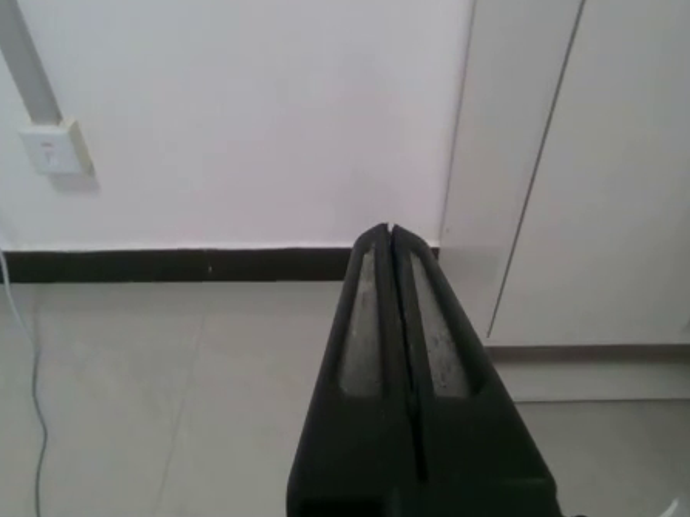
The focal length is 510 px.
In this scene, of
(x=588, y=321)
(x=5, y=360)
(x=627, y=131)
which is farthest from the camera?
(x=5, y=360)

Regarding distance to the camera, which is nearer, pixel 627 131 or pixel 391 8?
pixel 627 131

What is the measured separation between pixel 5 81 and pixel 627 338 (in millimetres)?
761

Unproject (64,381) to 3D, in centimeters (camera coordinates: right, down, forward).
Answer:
(-36.4, 16.0, 63.8)

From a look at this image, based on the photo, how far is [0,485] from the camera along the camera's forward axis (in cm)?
55.0

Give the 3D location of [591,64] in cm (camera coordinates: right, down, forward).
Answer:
(17.1, -13.5, 34.3)

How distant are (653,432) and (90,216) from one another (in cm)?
79.2

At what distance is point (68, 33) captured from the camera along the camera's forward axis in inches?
21.20

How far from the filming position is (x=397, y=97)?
596mm

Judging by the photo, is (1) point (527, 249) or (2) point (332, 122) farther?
(2) point (332, 122)

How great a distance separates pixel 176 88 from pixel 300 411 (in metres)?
0.413

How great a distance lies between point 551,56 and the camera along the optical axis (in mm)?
344

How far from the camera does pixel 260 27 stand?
54.4cm

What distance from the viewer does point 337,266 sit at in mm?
737

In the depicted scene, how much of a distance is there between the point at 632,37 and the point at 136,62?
19.32 inches

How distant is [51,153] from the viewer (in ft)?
1.968

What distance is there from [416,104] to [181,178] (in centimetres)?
31.3

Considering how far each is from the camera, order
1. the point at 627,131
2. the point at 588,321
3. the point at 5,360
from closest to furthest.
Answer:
the point at 627,131
the point at 588,321
the point at 5,360

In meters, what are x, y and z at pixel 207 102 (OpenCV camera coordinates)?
(-0.163, -0.184, 0.591)

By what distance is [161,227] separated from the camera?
2.275 ft

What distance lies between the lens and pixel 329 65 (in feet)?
1.870

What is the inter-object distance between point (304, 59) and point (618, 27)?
1.104 ft

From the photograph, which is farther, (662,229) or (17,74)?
(17,74)
